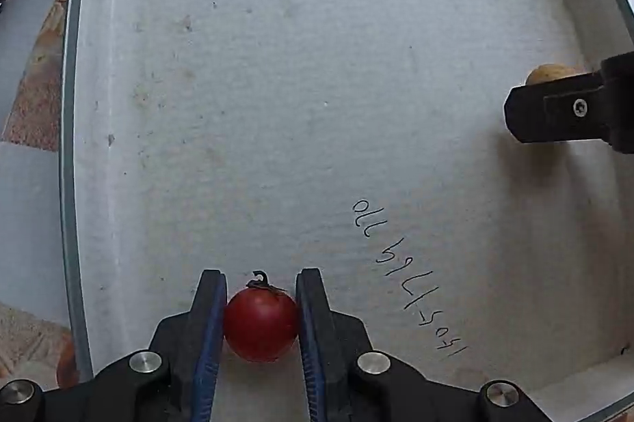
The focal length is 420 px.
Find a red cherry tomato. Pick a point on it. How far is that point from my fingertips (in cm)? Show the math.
Where the fingertips would meet: at (262, 283), depth ~ 13.1 cm
Red cherry tomato: at (260, 315), depth ~ 11.0 cm
Ahead = object depth - fingertip depth = 11.0 - 13.1 = -2.1 cm
Right of the fingertips ~ 0.0 cm
Down from the fingertips ~ 0.4 cm
Straight-line distance = sqrt(ahead**2 + right**2 + down**2) = sqrt((-2.1)**2 + 0.0**2 + 0.4**2) = 2.1 cm
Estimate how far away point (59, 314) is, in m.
0.14
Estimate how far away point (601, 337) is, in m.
0.12
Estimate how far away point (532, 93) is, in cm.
11.5
